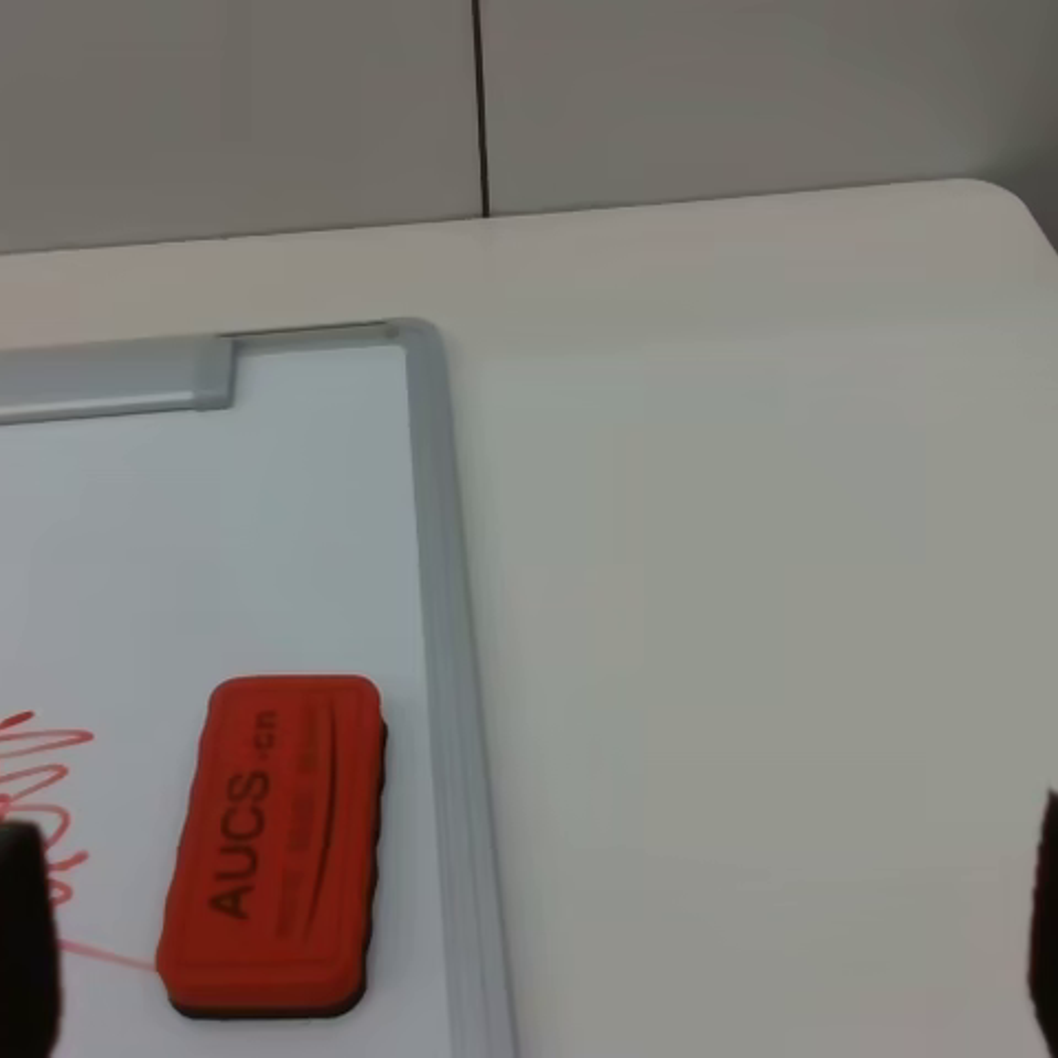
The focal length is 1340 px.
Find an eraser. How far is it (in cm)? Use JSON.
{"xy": [265, 937], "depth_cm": 36.9}
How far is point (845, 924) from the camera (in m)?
0.395
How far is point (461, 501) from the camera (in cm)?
52.2
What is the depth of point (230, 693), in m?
0.431
